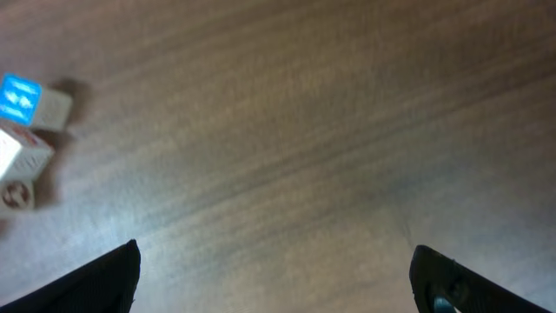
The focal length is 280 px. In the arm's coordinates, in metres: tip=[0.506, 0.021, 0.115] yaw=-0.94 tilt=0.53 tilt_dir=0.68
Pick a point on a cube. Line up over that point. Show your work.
Cube: pixel (36, 105)
Where the gripper would land: (280, 216)
Error right in the picture: about -0.178 m
Error up in the picture: about 0.080 m
Picture right, in the arm's axes = (cos(yaw), sin(yaw)) = (cos(-0.94), sin(-0.94)) = (0.590, -0.808)
Picture up, in the arm's axes = (-sin(yaw), cos(yaw)) = (0.808, 0.590)
Move = error right * picture right + error up * picture up = -0.178 * (0.590, -0.808) + 0.080 * (0.808, 0.590) = (-0.040, 0.191) m
Target = tip + move = (0.506, 0.021) + (-0.040, 0.191) = (0.466, 0.212) m
Length of the move = sqrt((-0.040)^2 + 0.191^2) = 0.195 m
Lined up before the move (within 0.02 m)? 0.195 >= 0.02, so no
